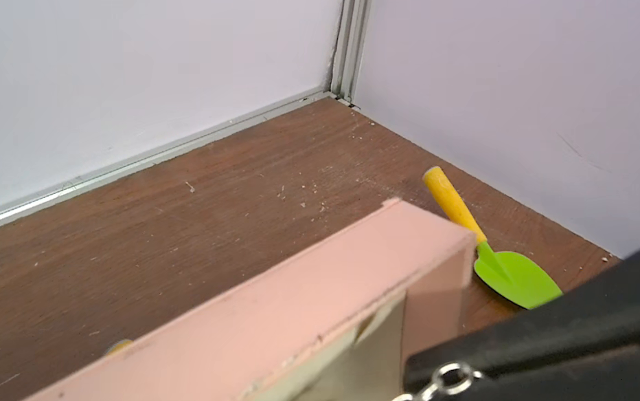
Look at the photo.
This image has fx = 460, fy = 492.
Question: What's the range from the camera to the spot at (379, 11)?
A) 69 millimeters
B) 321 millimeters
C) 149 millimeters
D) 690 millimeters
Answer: D

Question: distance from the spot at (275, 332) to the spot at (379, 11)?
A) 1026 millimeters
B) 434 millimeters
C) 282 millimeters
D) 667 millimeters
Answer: D

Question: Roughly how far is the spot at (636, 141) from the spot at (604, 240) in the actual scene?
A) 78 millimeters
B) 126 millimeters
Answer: B

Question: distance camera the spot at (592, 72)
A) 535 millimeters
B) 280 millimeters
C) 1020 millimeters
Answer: A

